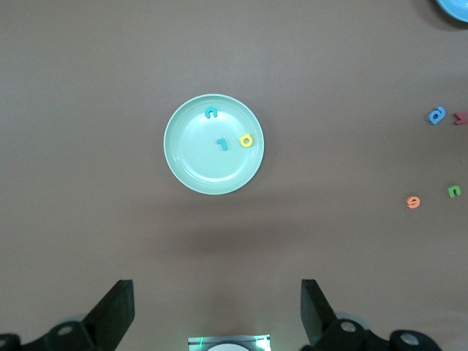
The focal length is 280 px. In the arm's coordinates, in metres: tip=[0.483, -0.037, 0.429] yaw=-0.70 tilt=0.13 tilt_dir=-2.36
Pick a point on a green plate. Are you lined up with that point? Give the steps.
Green plate: pixel (213, 162)
Where the gripper would land: (233, 163)
Error right in the image ≈ -0.041 m
Error up in the image ≈ 0.002 m
Image right, in the arm's axes = (cos(yaw), sin(yaw)) = (cos(-0.70), sin(-0.70)) = (0.765, -0.644)
Image up, in the arm's axes = (-sin(yaw), cos(yaw)) = (0.644, 0.765)
Move = error right × image right + error up × image up = -0.041 × (0.765, -0.644) + 0.002 × (0.644, 0.765) = (-0.030, 0.028) m
Target = tip + move = (0.483, -0.037) + (-0.030, 0.028) = (0.453, -0.009) m
Distance to move = √((-0.030)² + 0.028²) = 0.041 m
Lined up (within 0.02 m)? 0.041 ≥ 0.02, so no
